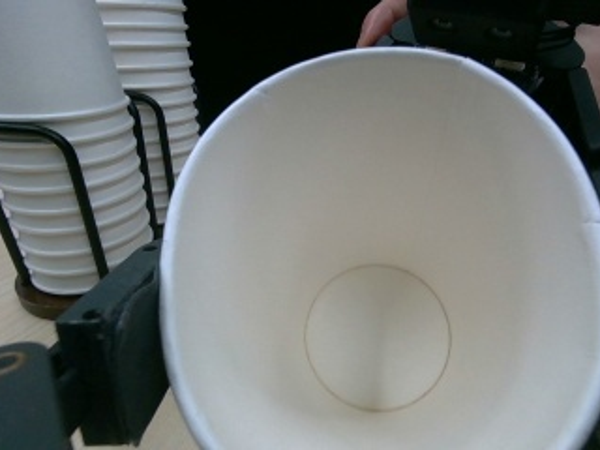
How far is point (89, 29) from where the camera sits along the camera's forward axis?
0.243 m

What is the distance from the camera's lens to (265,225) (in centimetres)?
10.9

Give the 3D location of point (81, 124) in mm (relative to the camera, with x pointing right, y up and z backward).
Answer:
(-127, 59, -244)

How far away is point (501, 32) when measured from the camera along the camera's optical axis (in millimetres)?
126

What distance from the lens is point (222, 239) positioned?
0.313 ft

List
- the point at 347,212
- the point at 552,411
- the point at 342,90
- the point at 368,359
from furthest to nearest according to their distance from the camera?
the point at 368,359 > the point at 347,212 > the point at 342,90 > the point at 552,411

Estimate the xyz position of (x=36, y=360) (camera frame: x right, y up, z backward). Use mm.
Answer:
(-39, -20, -63)

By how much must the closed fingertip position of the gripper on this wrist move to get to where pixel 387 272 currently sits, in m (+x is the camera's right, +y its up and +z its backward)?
(0.015, -0.010, -0.032)

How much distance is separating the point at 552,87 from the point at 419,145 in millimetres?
87

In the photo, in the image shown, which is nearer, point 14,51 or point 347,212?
point 347,212

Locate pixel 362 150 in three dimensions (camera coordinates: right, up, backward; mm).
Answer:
(17, 20, -109)

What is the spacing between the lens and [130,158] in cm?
28.0

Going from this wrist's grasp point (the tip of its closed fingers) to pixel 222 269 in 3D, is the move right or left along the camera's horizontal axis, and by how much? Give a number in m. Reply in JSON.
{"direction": "left", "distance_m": 0.034}

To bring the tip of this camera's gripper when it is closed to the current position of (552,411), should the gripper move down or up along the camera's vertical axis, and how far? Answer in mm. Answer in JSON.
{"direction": "down", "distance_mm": 23}

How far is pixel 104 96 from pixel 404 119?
0.219m

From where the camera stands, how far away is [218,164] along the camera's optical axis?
91 millimetres

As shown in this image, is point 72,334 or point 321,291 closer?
point 72,334

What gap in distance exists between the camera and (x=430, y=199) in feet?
0.372

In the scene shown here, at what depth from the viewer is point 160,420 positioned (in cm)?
21.4

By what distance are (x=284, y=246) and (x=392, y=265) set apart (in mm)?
45

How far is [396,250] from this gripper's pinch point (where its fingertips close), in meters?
0.029

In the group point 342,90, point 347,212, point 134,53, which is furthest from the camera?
point 134,53

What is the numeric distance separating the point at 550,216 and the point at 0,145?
27.8 centimetres

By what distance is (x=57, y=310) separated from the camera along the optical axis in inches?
10.90

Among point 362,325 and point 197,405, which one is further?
point 362,325

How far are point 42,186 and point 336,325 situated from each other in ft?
0.662

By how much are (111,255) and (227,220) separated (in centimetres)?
21.6
